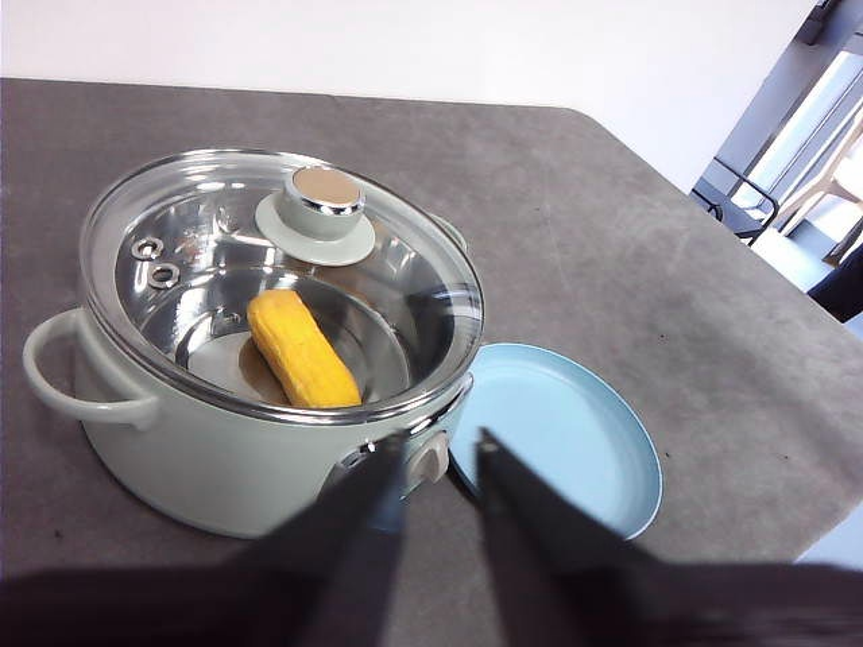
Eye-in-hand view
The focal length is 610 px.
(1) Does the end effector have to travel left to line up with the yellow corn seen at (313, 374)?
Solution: yes
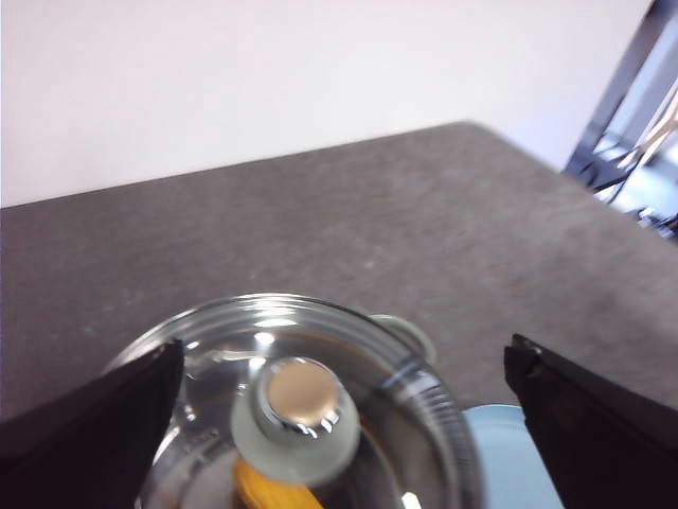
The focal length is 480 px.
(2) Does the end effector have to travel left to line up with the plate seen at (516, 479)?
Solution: no
